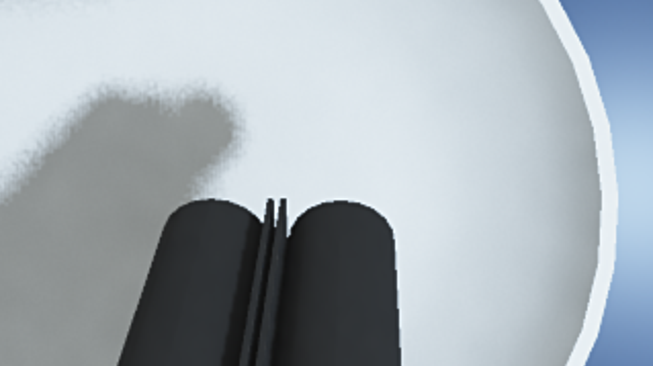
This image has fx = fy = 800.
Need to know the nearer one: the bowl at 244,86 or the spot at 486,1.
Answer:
the spot at 486,1
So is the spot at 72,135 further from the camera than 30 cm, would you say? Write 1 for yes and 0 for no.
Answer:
0
